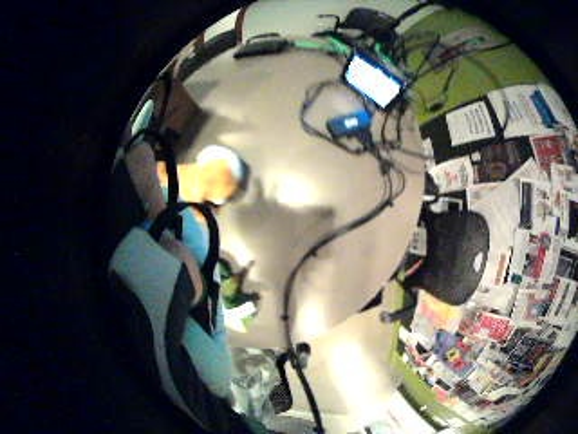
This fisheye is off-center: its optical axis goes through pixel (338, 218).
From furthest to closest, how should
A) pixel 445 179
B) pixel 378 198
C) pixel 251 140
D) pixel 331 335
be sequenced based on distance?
1. pixel 331 335
2. pixel 445 179
3. pixel 378 198
4. pixel 251 140

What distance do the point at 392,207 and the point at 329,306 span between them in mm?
241

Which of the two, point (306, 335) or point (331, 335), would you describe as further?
point (331, 335)

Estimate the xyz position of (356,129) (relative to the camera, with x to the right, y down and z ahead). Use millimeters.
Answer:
(32, -162, 236)

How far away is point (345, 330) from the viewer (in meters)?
1.16

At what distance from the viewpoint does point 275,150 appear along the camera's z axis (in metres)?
0.22

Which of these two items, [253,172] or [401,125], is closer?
[253,172]

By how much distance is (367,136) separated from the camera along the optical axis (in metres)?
0.26

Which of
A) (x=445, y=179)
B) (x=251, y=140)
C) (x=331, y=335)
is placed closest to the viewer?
(x=251, y=140)

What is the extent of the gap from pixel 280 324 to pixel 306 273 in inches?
5.28

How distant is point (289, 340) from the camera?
0.24 meters

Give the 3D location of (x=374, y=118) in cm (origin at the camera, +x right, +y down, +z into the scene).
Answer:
(7.9, -22.2, 27.3)

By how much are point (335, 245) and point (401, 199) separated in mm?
171

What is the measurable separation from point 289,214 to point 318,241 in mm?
67

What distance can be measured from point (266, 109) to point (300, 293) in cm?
35.2

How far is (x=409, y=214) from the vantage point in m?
0.31

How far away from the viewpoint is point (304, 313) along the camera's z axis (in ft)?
0.82

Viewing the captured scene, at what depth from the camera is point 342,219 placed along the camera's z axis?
0.26 meters

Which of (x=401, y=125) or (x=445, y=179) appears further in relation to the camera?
(x=445, y=179)

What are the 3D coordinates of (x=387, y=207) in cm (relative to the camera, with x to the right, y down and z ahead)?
(9.6, -2.3, 28.4)

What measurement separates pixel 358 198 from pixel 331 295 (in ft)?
0.64

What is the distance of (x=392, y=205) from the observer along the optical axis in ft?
0.95

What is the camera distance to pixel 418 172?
0.31 m
